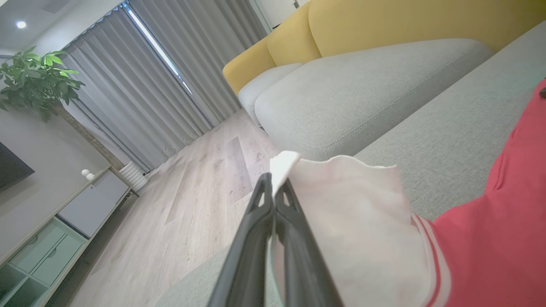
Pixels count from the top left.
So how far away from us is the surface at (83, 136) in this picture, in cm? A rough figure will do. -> Looks like 248cm.
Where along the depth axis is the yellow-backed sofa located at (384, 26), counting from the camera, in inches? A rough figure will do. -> The depth is 31in.
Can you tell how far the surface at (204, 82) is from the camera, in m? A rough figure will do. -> Roughly 3.18m from the viewpoint.
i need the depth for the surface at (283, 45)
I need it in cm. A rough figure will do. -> About 188cm from the camera.
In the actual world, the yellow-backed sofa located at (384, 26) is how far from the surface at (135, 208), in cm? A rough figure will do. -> 260cm or so.
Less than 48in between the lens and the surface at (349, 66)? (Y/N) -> Y
